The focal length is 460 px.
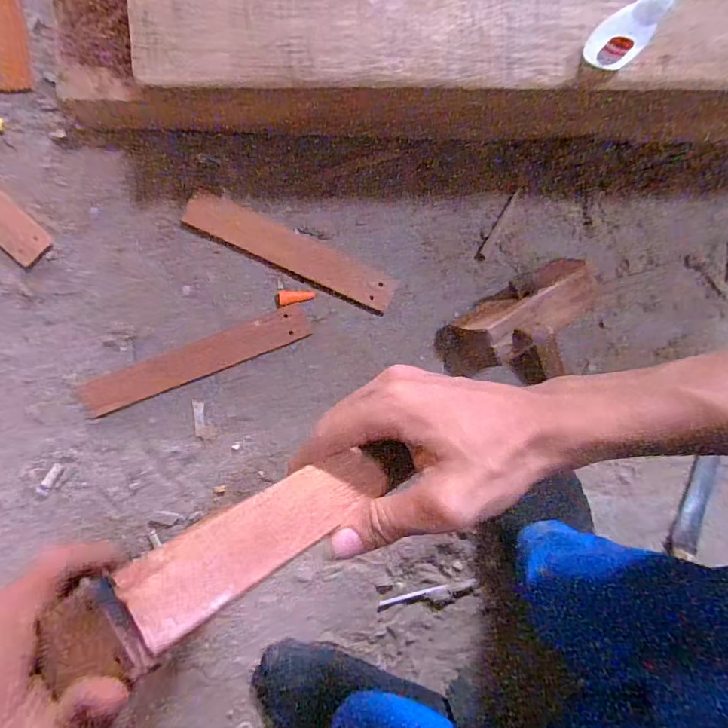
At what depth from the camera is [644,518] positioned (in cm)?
52.6

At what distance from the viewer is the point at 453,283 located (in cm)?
48.7

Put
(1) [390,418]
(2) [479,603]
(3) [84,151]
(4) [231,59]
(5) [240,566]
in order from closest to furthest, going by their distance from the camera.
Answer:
(5) [240,566]
(1) [390,418]
(4) [231,59]
(3) [84,151]
(2) [479,603]

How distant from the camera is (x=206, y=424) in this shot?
467 millimetres

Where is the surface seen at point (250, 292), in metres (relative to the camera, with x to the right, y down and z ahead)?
(-0.116, -0.073, 0.468)

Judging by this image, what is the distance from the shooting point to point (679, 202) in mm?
493

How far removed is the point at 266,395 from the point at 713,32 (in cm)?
48.1

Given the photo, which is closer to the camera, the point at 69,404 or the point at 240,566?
the point at 240,566

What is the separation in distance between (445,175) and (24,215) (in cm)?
41.0

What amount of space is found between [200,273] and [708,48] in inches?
18.38

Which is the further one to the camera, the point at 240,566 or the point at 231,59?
the point at 231,59

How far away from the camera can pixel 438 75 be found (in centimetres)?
34.3

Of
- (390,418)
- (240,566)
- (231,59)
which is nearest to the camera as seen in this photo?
(240,566)

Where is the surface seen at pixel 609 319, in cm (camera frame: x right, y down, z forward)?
(26.6, -4.8, 50.6)

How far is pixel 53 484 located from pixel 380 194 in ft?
1.44

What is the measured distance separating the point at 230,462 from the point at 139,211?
10.46 inches

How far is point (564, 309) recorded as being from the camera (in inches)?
17.89

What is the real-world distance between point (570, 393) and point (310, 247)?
0.32 m

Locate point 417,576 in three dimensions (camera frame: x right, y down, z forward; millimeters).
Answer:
(58, 232, 505)

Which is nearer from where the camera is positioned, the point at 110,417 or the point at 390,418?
the point at 390,418

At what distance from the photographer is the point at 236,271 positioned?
0.47m

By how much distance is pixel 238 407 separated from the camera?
1.545 feet

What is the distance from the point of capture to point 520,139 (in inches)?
18.27
